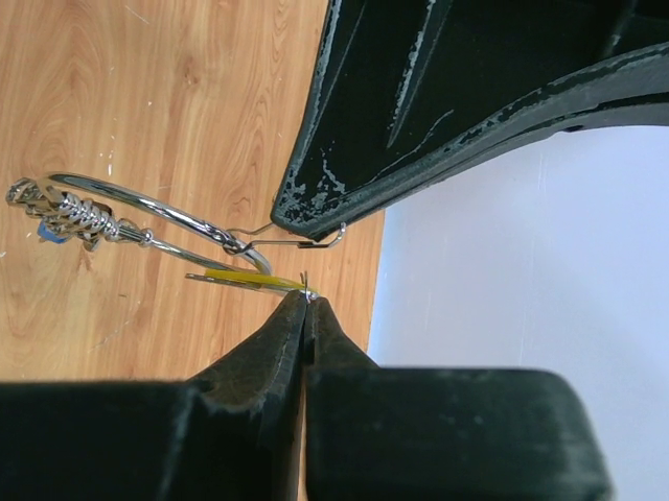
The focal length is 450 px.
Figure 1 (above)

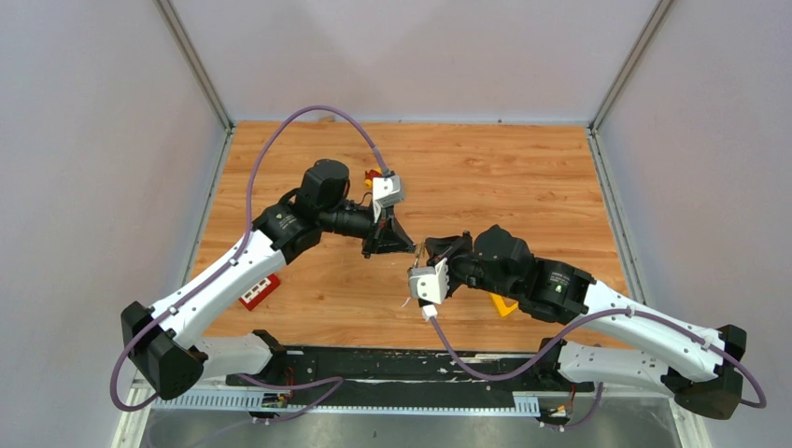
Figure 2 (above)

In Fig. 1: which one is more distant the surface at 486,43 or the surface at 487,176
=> The surface at 487,176.
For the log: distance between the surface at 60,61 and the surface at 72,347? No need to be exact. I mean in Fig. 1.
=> 22 centimeters.
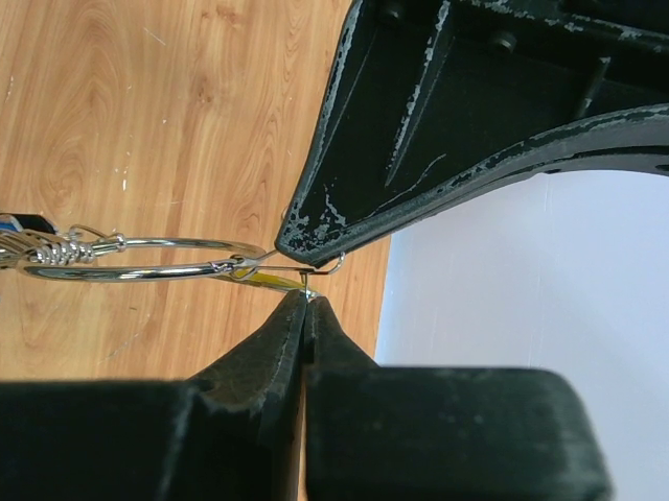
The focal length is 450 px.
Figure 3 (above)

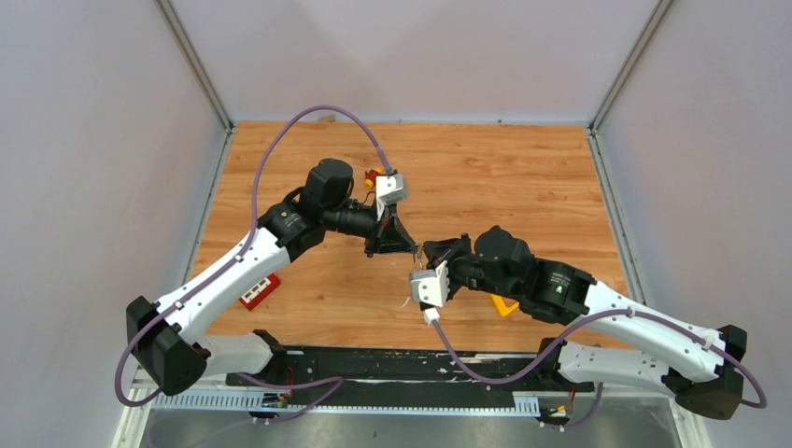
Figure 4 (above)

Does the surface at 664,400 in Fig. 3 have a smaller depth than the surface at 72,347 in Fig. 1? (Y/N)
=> N.
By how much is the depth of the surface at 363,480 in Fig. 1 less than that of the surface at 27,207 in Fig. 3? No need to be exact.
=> 28 centimeters.
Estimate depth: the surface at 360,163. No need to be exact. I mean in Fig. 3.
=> 13 centimeters.
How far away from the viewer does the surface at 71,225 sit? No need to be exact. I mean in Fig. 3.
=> 33 centimeters.
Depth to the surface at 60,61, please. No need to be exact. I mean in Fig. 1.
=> 32 centimeters.
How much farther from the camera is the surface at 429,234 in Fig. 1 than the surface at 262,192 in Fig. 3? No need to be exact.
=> 24 centimeters.
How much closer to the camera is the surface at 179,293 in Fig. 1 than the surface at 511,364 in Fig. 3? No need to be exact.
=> 24 centimeters.
